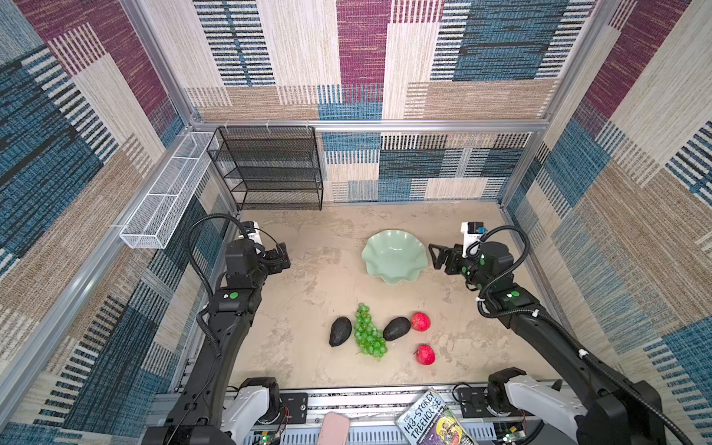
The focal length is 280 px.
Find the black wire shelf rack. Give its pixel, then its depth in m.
(264, 168), 1.125 m
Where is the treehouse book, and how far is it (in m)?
(429, 421), 0.709 m
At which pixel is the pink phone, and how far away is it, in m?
(335, 428), 0.701 m
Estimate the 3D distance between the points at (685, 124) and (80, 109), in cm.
122.9
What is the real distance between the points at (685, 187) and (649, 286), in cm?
22.7
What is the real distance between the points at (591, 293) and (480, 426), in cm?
49.2
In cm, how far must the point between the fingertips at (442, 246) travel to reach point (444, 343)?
30.0
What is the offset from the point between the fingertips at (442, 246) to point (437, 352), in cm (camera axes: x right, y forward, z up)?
-0.9, 1.7, -31.6
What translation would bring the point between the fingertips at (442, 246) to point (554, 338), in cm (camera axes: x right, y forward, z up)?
10.5, -32.0, -14.5
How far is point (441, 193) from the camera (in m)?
1.250
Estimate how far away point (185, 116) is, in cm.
91.3
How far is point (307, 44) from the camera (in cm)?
78.4
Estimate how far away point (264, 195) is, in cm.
122.2
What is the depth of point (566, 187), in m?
0.896
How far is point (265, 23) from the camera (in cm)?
74.2
